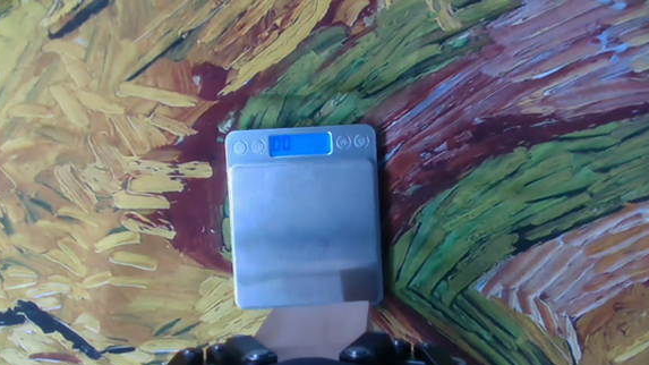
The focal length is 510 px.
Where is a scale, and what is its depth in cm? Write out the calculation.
Location: (305, 231)
Endpoints: (232, 220), (379, 213)
Size in pixels = sqrt((379 - 232)**2 + (220 - 213)**2) = 147 px
Actual size ~ 9.9 cm
Depth = focal length * actual size / size in pixels = 510 * 9.9 / 147 = 34.3 cm
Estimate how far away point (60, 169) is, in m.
0.36
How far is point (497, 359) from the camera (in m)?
0.35
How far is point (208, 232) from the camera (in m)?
0.36
